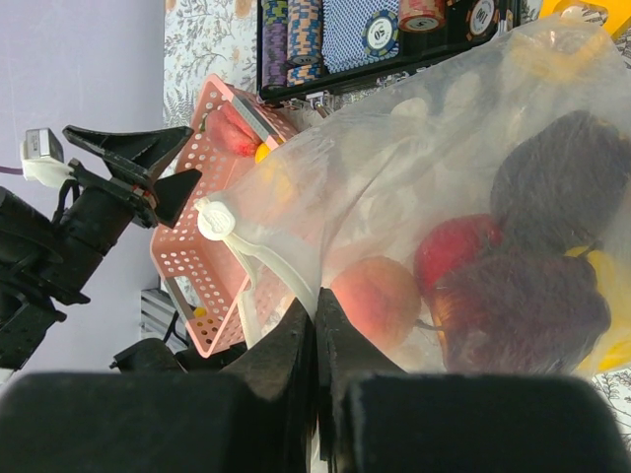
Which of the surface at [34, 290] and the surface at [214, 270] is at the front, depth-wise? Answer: the surface at [34, 290]
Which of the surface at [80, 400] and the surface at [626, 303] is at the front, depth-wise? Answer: the surface at [80, 400]
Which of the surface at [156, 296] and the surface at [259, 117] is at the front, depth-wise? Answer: the surface at [259, 117]
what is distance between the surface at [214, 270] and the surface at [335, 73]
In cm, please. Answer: approximately 36.3cm
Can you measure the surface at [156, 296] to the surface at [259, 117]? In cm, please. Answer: approximately 53.5cm
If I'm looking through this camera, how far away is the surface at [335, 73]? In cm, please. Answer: approximately 42.3cm
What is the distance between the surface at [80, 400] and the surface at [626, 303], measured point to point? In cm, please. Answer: approximately 30.7cm
